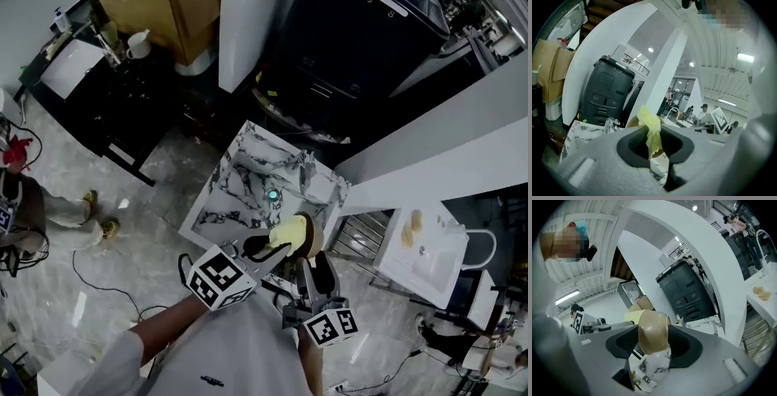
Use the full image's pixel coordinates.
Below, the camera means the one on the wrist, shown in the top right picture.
**Question:** Checking: how far is the cloth seen at <651, 128> from my camera right now? A rough figure will do. Tell me briefly.
**Answer:** Somewhere near 97 mm.

**Question:** If I drew a straight line from the cloth seen at <651, 128> to the spot at pixel <605, 124>, how long would it be? A rough figure will do. Tell me briefly.
**Answer:** ~903 mm

**Question:** Figure out whether the large black machine seen at <607, 90> or the spot at pixel <701, 83> is nearer the camera. Tell me briefly.
**Answer:** The large black machine seen at <607, 90>.

**Question:** Roughly how far is the spot at pixel <669, 48> from the large black machine seen at <607, 90> in the actual scene? A rough figure will do. Tell me briefly.
**Answer:** ~907 mm

